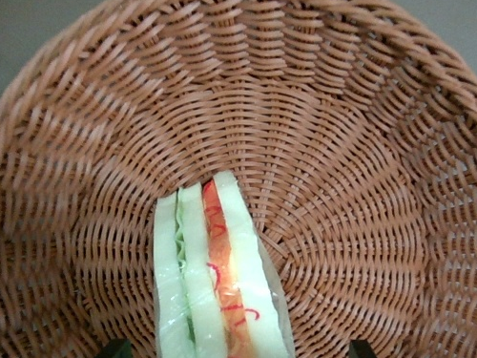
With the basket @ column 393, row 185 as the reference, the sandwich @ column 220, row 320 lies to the left in the picture.
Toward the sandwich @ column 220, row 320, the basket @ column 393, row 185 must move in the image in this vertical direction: down.
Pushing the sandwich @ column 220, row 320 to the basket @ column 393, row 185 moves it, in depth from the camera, farther
